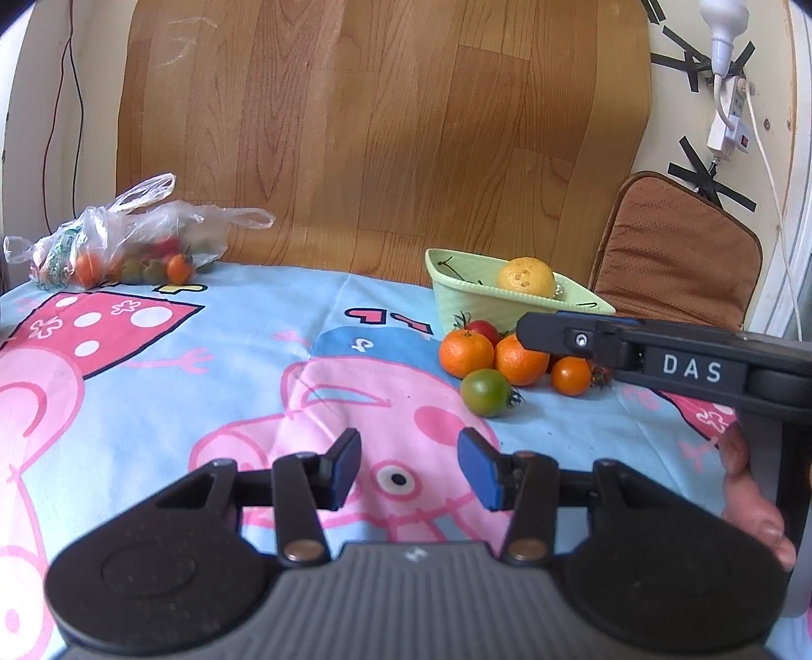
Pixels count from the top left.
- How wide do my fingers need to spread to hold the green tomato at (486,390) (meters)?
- Around 0.029 m.
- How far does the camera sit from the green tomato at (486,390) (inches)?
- Around 8.5 in.
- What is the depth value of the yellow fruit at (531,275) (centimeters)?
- Around 38.6 cm.
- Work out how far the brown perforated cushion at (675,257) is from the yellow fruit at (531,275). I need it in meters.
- Around 0.284 m.
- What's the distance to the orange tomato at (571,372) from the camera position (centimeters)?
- Around 25.6 cm.
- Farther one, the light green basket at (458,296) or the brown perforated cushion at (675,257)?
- The brown perforated cushion.
